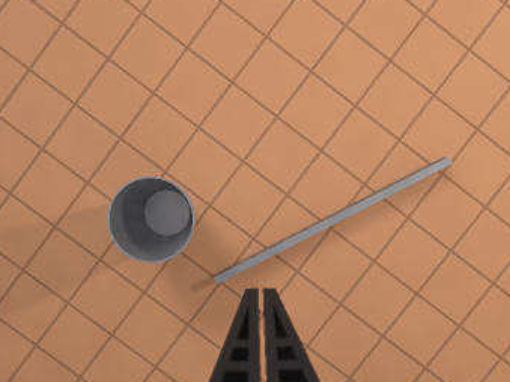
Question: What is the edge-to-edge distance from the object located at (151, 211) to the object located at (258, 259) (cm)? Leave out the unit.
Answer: 5.4

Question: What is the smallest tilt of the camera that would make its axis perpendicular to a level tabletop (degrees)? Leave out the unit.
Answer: 2

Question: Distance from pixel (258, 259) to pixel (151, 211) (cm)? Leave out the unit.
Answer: 12.2

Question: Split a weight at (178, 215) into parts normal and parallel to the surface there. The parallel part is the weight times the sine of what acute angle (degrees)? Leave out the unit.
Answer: 1

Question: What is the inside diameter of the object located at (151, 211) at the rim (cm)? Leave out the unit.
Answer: 7.2

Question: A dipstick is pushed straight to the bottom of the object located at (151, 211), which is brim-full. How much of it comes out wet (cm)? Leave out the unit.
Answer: 7.6

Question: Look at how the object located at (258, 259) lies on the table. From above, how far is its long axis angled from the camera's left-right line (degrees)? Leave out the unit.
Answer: 27

